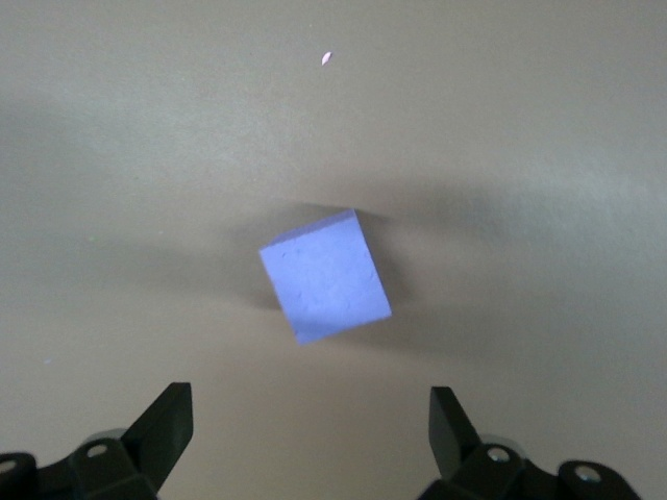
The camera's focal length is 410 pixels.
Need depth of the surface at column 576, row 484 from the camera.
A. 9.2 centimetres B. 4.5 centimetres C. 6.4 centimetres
A.
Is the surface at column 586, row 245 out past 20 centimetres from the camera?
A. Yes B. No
A.
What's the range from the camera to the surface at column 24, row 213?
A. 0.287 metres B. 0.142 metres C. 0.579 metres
A.
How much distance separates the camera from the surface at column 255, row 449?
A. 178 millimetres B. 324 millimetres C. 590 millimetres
B.
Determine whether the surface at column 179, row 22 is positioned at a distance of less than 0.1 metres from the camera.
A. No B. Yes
A.
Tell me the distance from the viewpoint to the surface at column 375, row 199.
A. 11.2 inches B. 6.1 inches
A.
